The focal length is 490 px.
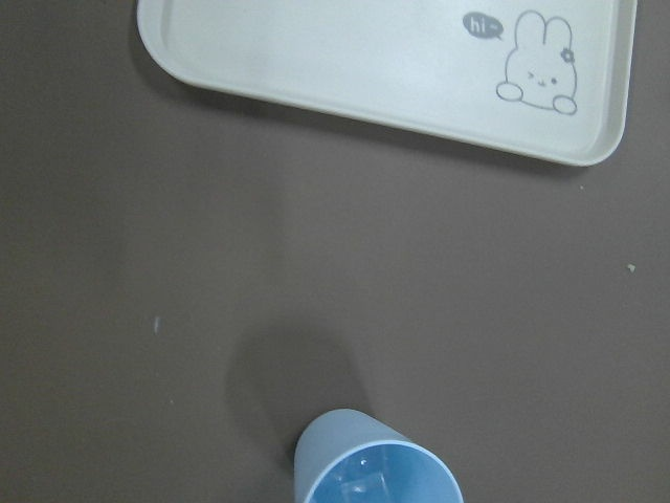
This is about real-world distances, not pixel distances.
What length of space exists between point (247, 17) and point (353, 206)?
0.126 meters

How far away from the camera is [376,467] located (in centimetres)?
28.4

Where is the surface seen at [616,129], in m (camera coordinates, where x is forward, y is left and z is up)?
(0.324, -0.187, 0.083)

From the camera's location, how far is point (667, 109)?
34.4 centimetres

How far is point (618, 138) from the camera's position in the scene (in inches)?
12.64

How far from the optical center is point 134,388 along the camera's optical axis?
267mm

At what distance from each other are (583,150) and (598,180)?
0.024m

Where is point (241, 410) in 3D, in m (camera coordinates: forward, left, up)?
(0.279, 0.054, -0.089)

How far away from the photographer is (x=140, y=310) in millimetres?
269

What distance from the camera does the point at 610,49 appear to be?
33.3cm

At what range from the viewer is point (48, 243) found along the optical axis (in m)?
0.260

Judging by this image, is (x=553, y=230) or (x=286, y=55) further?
(x=553, y=230)

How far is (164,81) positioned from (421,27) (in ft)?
0.523

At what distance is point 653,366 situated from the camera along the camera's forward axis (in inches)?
13.30

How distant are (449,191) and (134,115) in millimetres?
191

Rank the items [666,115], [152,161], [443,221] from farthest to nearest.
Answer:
[666,115], [443,221], [152,161]

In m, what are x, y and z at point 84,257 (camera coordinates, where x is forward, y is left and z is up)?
(0.263, 0.136, -0.001)

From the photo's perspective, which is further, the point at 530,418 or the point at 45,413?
the point at 530,418

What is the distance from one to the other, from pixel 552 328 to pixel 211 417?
22.2 centimetres

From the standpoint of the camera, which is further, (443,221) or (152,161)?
(443,221)

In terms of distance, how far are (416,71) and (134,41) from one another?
0.166 m

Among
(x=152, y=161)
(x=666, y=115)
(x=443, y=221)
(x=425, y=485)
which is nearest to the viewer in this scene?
(x=425, y=485)

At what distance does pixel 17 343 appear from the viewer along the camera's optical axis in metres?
0.256
